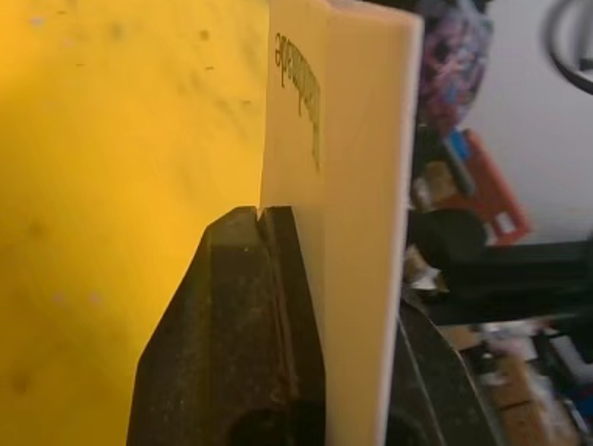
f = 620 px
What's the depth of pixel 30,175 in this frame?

~0.113 meters

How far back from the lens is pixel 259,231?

~0.091 meters

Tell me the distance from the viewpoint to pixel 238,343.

~0.064 meters

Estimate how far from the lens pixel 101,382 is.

~0.107 meters

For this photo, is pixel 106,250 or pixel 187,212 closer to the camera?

pixel 106,250

